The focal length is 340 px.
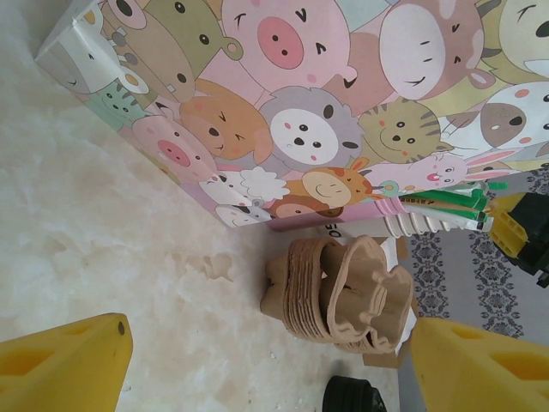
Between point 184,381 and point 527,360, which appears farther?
point 184,381

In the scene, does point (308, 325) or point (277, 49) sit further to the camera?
point (308, 325)

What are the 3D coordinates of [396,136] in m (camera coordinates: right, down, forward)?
(0.075, -0.043, 0.197)

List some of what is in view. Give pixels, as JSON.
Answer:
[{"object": "carrier", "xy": [344, 293]}]

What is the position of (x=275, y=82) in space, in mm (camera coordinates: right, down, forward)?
(4, -68, 182)

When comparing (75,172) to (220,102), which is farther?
(75,172)

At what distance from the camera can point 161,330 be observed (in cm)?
26.3

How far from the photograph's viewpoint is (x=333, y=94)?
181 mm

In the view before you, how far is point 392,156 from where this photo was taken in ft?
0.696

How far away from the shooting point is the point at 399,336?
1.435 ft

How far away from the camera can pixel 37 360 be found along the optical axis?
0.072 meters

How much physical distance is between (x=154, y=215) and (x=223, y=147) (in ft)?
0.291

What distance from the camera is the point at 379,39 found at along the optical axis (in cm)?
15.1

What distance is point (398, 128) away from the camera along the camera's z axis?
19.2 cm

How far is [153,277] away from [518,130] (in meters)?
0.259

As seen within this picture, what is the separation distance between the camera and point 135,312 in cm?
24.7

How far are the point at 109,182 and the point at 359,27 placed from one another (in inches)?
7.70

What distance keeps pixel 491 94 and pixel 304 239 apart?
22.6 centimetres
